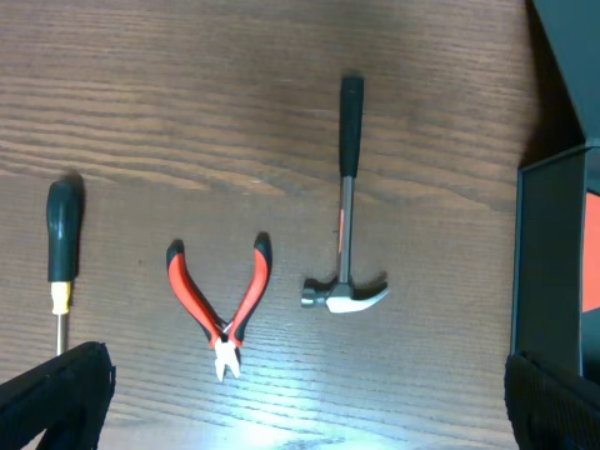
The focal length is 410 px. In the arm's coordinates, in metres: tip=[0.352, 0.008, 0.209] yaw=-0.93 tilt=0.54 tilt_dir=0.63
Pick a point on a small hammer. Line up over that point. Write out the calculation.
Small hammer: at (345, 299)
Where the gripper would land: (306, 293)
Gap right in the picture ≈ 0.029 m
Gap up in the picture ≈ -0.003 m
Picture right, in the arm's axes = (cos(yaw), sin(yaw)) = (cos(-0.93), sin(-0.93)) = (0.598, -0.802)
Picture up, in the arm's axes = (-sin(yaw), cos(yaw)) = (0.802, 0.598)
Move = gap right × picture right + gap up × picture up = 0.029 × (0.598, -0.802) + (-0.003) × (0.802, 0.598) = (0.015, -0.025) m
Goal = tip + move = (0.352, 0.008) + (0.015, -0.025) = (0.367, -0.017) m
Length of the move = √(0.015² + (-0.025)²) = 0.029 m
Already lined up (within 0.02 m)? 0.029 ≥ 0.02, so no
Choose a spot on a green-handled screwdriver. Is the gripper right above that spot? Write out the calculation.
Green-handled screwdriver: at (64, 200)
Where the gripper would land: (306, 293)
Gap right in the picture ≈ -0.182 m
Gap up in the picture ≈ 0.069 m
Picture right, in the arm's axes = (cos(yaw), sin(yaw)) = (cos(-0.93), sin(-0.93)) = (0.598, -0.802)
Picture up, in the arm's axes = (-sin(yaw), cos(yaw)) = (0.802, 0.598)
Move = gap right × picture right + gap up × picture up = -0.182 × (0.598, -0.802) + 0.069 × (0.802, 0.598) = (-0.053, 0.187) m
Goal = tip + move = (0.352, 0.008) + (-0.053, 0.187) = (0.299, 0.195) m
Length of the move = √((-0.053)² + 0.187²) = 0.194 m
Lined up (within 0.02 m)? 0.194 ≥ 0.02, so no
